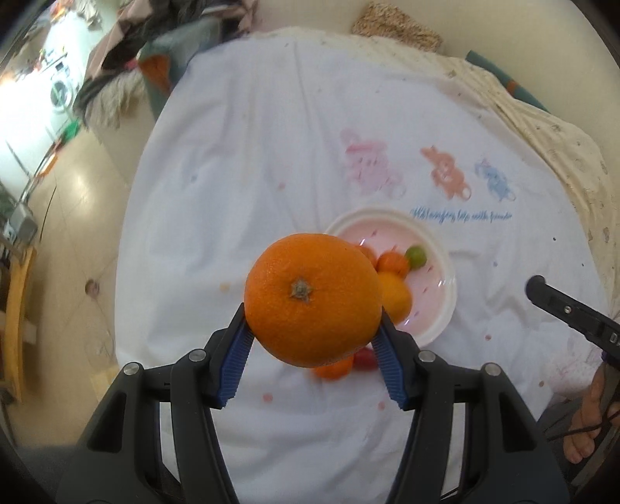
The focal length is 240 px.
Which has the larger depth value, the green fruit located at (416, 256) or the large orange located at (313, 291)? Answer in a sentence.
For the green fruit located at (416, 256) versus the large orange located at (313, 291), the deeper object is the green fruit.
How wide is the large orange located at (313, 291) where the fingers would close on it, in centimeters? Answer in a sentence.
The true width of the large orange located at (313, 291) is 5.6 cm.
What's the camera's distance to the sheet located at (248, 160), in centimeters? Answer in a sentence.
The estimated depth of the sheet located at (248, 160) from the camera is 34.5 cm.
